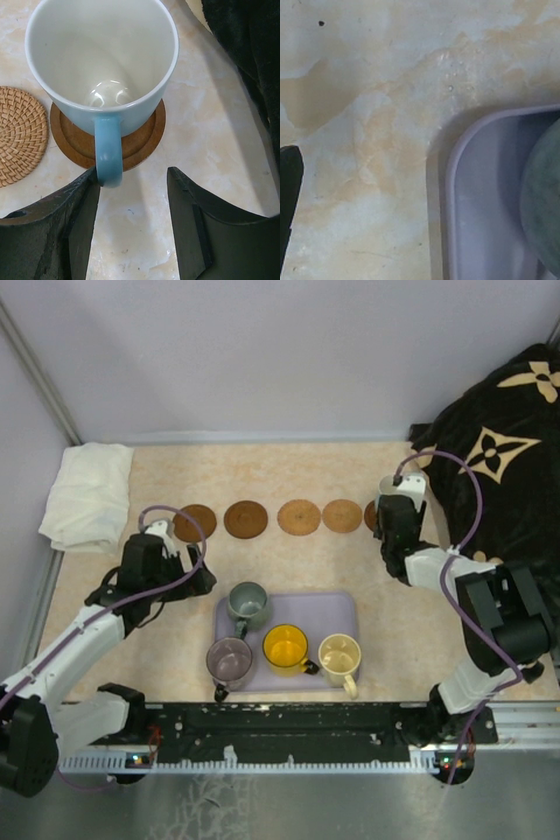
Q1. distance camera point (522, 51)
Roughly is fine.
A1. 242 millimeters.

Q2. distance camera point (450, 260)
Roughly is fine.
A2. 245 millimeters.

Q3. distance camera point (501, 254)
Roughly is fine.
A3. 257 millimeters.

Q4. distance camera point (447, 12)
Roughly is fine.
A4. 226 millimeters.

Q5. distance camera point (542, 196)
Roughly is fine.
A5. 210 millimeters.

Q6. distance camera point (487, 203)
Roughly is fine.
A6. 249 millimeters.

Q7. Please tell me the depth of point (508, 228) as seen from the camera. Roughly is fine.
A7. 256 millimeters.

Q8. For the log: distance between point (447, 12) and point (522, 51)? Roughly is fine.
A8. 47 millimeters.

